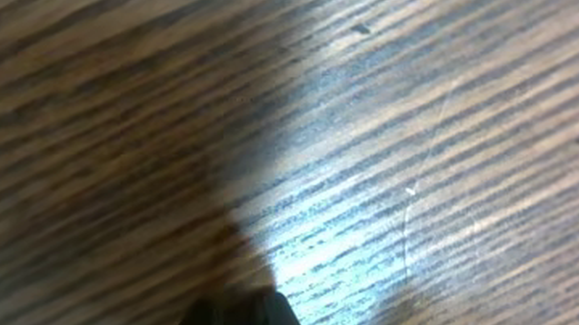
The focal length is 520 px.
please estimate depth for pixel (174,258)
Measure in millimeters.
~90 mm
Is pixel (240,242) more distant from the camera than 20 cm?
nope
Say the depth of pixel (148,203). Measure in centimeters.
~8.5 cm
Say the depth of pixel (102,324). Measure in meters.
~0.091 m
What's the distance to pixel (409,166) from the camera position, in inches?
~3.7 in
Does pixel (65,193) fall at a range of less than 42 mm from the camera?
nope
